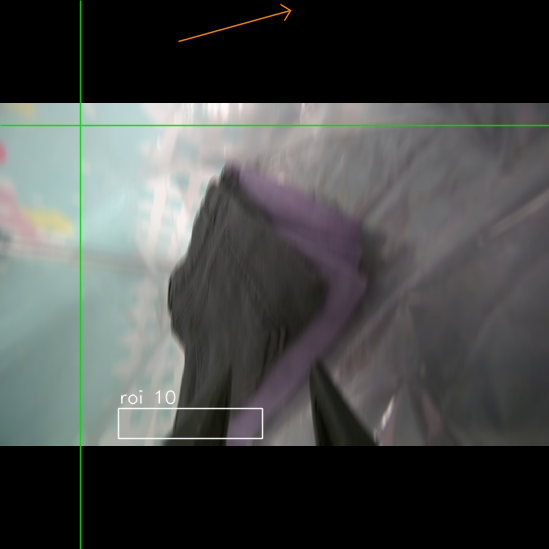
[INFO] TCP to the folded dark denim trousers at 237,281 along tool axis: 74 millimetres
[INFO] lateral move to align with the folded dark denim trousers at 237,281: 28 millimetres to the left
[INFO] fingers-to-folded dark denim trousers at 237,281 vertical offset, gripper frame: 9 millimetres up
